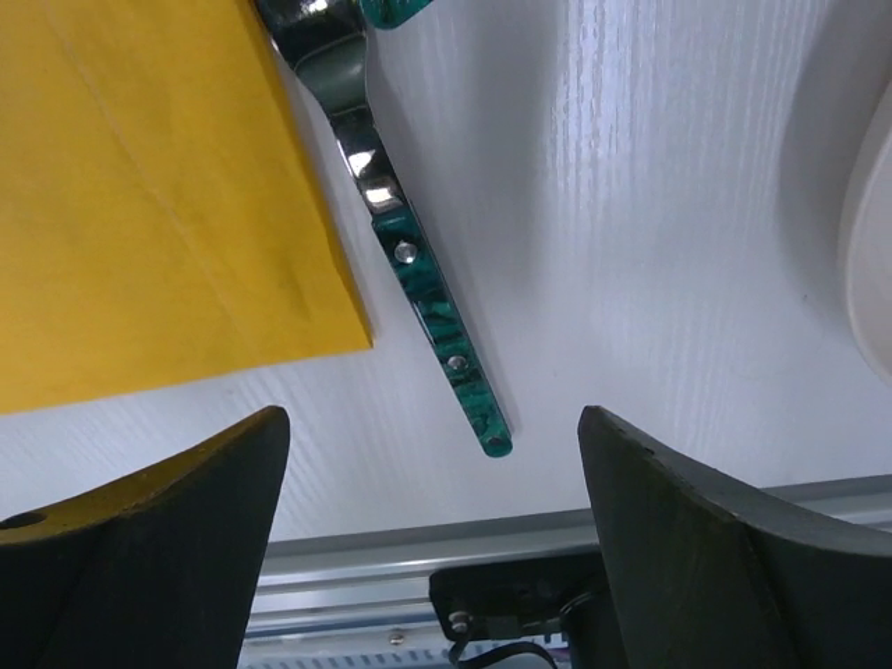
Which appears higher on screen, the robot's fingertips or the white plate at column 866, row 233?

The white plate at column 866, row 233 is higher in the photo.

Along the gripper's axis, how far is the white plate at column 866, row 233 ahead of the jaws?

About 0.042 m, forward only.

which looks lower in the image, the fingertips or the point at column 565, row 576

The point at column 565, row 576 is lower in the image.

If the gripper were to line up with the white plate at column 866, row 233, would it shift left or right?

Right, that's it.

